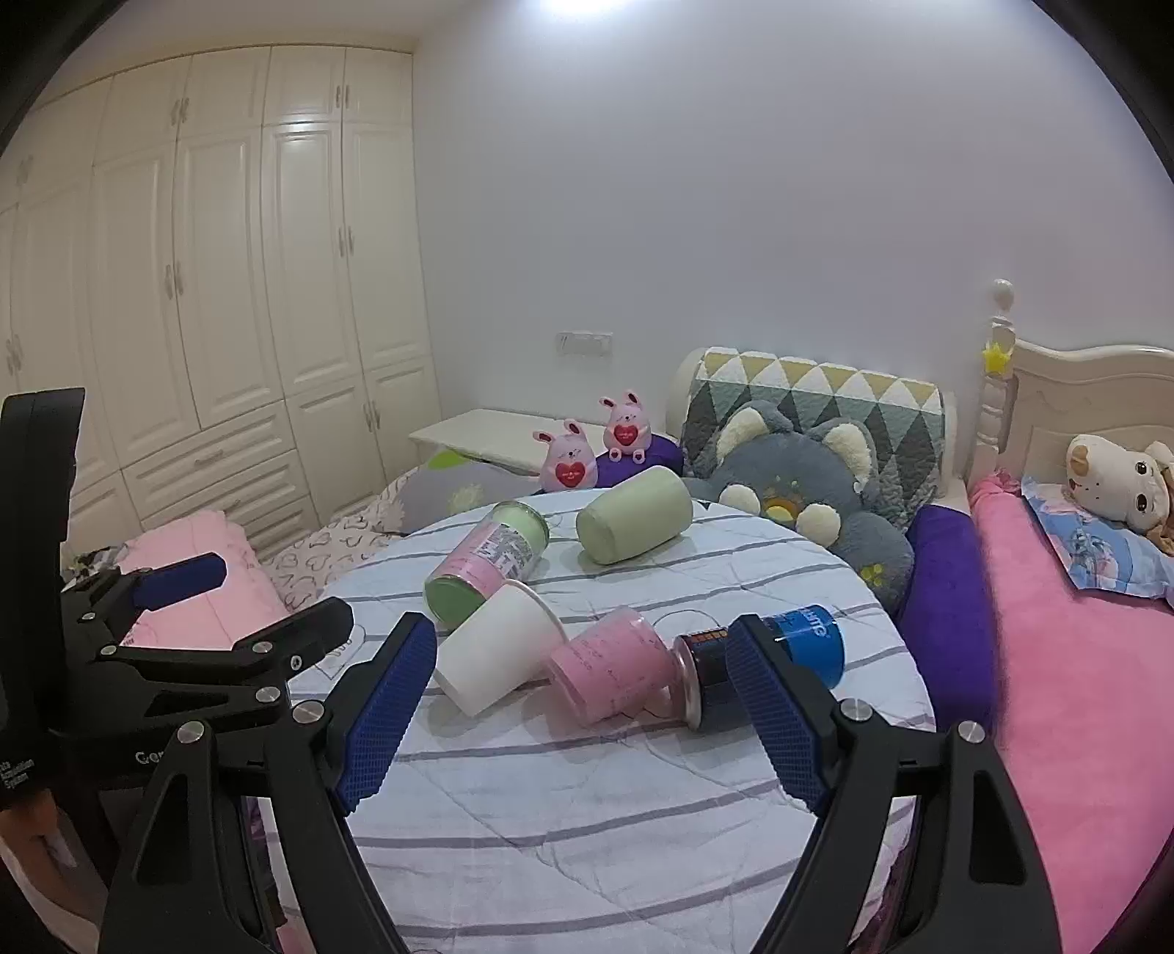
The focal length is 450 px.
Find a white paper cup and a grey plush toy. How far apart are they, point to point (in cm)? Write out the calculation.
White paper cup: at (503, 643), depth: about 28.8 cm
Grey plush toy: at (813, 481), depth: about 83.1 cm
Gap in the image plane: about 54.4 cm
Depth gap = 83.1 - 28.8 = 54.3 cm
Distance = sqrt(gap in the image plane^2 + depth gap^2) = sqrt(54.4^2 + 54.3^2) = 76.9 cm
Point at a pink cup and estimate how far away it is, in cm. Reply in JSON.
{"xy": [617, 660], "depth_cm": 26.6}
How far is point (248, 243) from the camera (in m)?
1.20
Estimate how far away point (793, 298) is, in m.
1.00
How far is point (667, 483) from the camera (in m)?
0.45
